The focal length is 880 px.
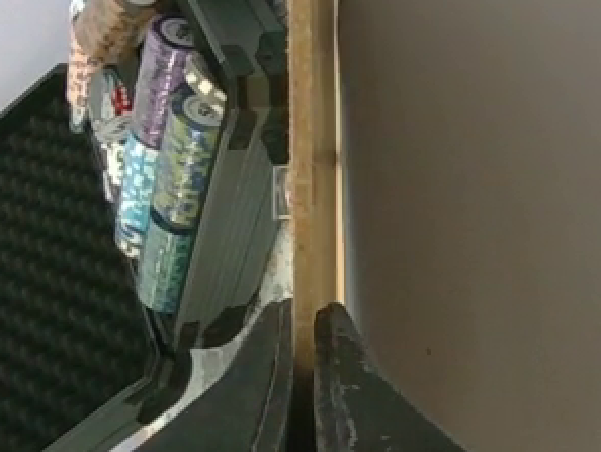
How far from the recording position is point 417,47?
359 millimetres

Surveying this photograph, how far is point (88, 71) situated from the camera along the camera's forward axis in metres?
0.64

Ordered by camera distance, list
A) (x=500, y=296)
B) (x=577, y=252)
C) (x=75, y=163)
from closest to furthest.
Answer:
(x=577, y=252), (x=500, y=296), (x=75, y=163)

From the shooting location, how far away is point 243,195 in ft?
1.50

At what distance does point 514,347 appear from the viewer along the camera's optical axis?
31.9 cm

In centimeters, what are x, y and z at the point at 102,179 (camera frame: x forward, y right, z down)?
(67.0, -15.1, -3.6)

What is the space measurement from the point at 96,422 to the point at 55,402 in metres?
0.06

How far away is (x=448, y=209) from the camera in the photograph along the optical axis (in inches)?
13.74

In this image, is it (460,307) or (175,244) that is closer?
(460,307)

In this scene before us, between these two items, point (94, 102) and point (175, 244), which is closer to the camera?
point (175, 244)

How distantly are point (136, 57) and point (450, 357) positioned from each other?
0.30 metres

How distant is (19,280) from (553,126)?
0.50 meters

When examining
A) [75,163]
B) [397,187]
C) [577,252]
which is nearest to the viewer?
[577,252]

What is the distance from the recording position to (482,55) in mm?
321

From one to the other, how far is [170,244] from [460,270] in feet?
0.67

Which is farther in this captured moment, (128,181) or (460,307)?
(128,181)

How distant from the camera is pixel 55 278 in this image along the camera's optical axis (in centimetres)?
66.0

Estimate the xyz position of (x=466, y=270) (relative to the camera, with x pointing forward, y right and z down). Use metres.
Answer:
(0.341, 0.065, 0.017)

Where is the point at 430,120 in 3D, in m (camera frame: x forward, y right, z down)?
(0.356, 0.053, -0.043)

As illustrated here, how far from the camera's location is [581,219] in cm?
28.1

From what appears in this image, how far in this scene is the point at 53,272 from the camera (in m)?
0.66

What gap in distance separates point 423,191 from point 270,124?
0.323 ft

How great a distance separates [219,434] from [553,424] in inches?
9.40
